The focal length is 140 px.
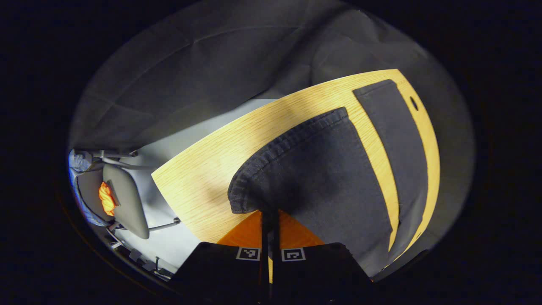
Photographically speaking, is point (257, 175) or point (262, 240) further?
point (257, 175)

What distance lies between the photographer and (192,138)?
835 mm

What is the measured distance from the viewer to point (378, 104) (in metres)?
0.151

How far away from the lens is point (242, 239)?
81mm

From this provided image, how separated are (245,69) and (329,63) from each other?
0.428 meters

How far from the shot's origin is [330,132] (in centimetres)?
14.7

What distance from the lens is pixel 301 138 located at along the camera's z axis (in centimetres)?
14.3

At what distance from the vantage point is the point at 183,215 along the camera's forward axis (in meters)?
0.137

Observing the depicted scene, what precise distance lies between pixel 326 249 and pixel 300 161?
0.339 ft

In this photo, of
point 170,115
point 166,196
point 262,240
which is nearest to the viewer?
point 262,240

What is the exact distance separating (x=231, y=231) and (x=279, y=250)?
0.044 metres

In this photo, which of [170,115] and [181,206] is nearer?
[181,206]

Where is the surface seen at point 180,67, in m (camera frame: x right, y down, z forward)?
(-0.303, -0.333, 0.289)

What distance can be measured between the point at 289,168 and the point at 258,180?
1.44 inches

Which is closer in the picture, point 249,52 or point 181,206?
point 181,206

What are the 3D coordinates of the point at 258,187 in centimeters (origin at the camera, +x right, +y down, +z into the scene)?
(-1.2, 4.0, 14.2)

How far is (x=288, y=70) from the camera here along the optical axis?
60.4 centimetres

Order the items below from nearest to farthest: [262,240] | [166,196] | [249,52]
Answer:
[262,240] < [166,196] < [249,52]

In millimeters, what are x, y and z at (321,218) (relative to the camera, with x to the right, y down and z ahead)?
(66, 95, 149)

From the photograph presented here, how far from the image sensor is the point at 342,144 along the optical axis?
0.149 m

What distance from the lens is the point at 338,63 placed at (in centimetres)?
46.8

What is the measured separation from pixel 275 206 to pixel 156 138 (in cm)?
106.0

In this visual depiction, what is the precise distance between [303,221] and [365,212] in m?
0.107
